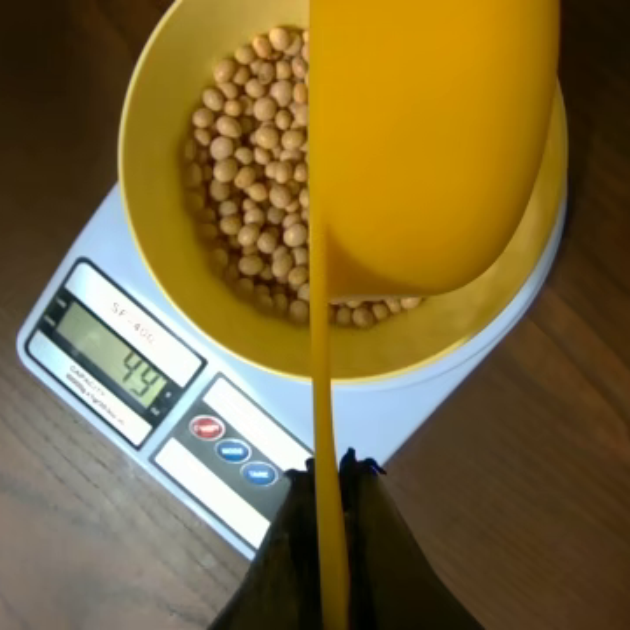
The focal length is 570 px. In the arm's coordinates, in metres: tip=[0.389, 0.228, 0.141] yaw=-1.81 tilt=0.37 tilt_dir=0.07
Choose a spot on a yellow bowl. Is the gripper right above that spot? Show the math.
Yellow bowl: at (364, 359)
Going straight down, the gripper lands at: (357, 378)
Error right in the picture ≈ 0.004 m
Error up in the picture ≈ 0.015 m
Picture right, in the arm's axes = (cos(yaw), sin(yaw)) = (cos(-1.81), sin(-1.81)) = (-0.237, -0.972)
Picture up, in the arm's axes = (-sin(yaw), cos(yaw)) = (0.972, -0.237)
Move = error right × picture right + error up × picture up = 0.004 × (-0.237, -0.972) + 0.015 × (0.972, -0.237) = (0.014, -0.007) m
New position = tip + move = (0.389, 0.228) + (0.014, -0.007) = (0.403, 0.221) m
Distance to move = √(0.014² + (-0.007)²) = 0.016 m
Lined up (within 0.02 m)? 0.016 < 0.02, so yes
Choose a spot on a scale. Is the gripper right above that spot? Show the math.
Scale: at (202, 413)
Going straight down, the gripper lands at: (357, 378)
Error right in the picture ≈ -0.065 m
Error up in the picture ≈ -0.018 m
Picture right, in the arm's axes = (cos(yaw), sin(yaw)) = (cos(-1.81), sin(-1.81)) = (-0.237, -0.972)
Picture up, in the arm's axes = (-sin(yaw), cos(yaw)) = (0.972, -0.237)
Move = error right × picture right + error up × picture up = -0.065 × (-0.237, -0.972) + (-0.018) × (0.972, -0.237) = (-0.002, 0.067) m
New position = tip + move = (0.389, 0.228) + (-0.002, 0.067) = (0.387, 0.295) m
Distance to move = √((-0.002)² + 0.067²) = 0.067 m
Lined up (within 0.02 m)? 0.067 ≥ 0.02, so no
